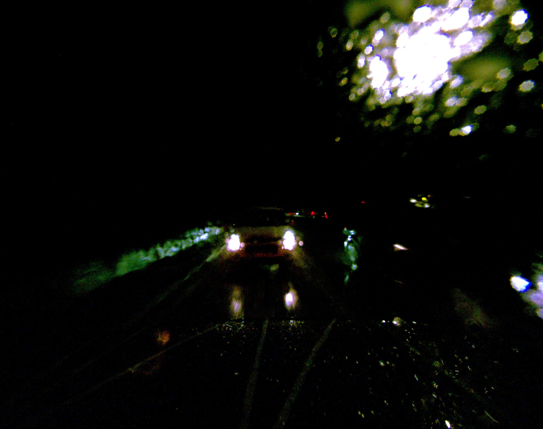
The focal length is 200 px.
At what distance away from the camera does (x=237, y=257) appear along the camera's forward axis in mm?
4977

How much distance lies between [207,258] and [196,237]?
1.60 m

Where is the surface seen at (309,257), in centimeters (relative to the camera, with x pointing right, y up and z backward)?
(139, -157, -726)

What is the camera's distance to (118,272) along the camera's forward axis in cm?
393

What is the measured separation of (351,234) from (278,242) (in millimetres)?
1836

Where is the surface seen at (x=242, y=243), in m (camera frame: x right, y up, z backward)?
(-0.73, -0.75, -5.06)

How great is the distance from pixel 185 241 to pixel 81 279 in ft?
14.4

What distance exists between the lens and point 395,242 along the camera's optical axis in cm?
305

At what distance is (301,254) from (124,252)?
5.62 metres

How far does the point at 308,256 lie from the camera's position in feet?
24.4

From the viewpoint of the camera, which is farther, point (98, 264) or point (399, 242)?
point (98, 264)

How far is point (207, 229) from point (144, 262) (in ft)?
18.0

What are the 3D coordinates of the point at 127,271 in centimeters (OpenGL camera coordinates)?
(-308, -120, -418)

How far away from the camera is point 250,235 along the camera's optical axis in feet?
17.5

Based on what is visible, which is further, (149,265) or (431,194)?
(431,194)

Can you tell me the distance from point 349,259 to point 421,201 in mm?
84251

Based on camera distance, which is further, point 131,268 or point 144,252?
point 144,252

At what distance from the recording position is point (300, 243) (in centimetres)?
1051

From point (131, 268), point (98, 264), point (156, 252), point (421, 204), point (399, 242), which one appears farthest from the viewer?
point (421, 204)

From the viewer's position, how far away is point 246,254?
16.5ft

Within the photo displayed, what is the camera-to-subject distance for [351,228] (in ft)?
17.3

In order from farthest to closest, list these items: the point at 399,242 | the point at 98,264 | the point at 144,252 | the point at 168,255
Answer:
the point at 168,255 > the point at 144,252 > the point at 98,264 > the point at 399,242

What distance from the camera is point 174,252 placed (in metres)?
6.35
